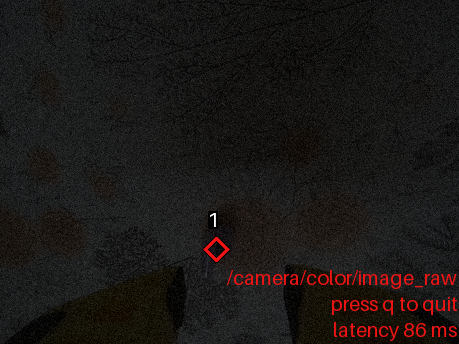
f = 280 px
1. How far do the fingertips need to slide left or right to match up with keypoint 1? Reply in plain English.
With respect to the gripper tips, the lateral displacement of keypoint 1 is 8 millimeters to the left.
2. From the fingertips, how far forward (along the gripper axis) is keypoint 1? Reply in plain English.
Along the tool axis, keypoint 1 sits beyond the tool tip by 31 millimeters.
